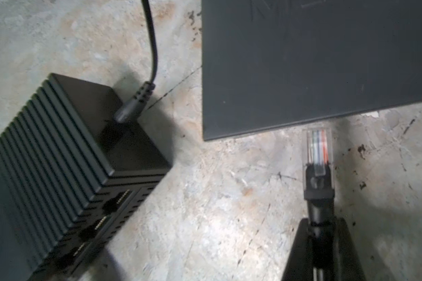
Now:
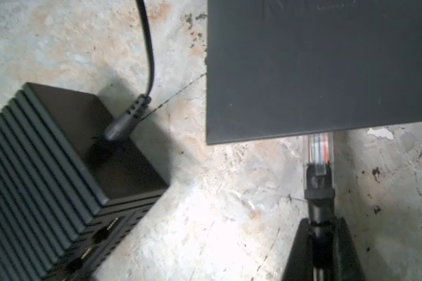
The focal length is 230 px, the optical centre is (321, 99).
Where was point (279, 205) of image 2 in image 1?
[269, 183]
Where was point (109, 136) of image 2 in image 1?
[118, 118]
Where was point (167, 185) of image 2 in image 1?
[170, 166]
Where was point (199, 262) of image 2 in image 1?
[197, 236]
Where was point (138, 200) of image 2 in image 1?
[143, 176]
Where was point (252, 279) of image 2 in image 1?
[244, 252]
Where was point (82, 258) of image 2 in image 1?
[95, 228]
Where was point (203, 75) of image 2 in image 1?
[200, 67]
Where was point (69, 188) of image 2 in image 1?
[82, 161]
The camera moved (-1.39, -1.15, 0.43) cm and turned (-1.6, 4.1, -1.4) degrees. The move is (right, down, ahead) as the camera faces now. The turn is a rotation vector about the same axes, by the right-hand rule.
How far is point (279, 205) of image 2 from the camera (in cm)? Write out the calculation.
In image 1: (269, 183)
Lens distortion: small, but non-square pixels can throw off triangulation
Estimated depth ≈ 10.3 cm
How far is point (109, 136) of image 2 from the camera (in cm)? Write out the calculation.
In image 1: (118, 118)
Lens distortion: small
Corrected for the turn = (118, 118) rotated by (1.6, -4.1, 1.4) degrees = (87, 107)
Parallax in y = 107 - 136 = -29 px
Pixels from centre = 107 - 99 = 8 px
Depth = (focal length × move down - pixels from centre × move ahead) / parallax = (230 × (-1.15) - 8 × 0.43) / (-29) = (-264.5 - 3.44) / (-29) = -267.94 / (-29) = 9.2 cm
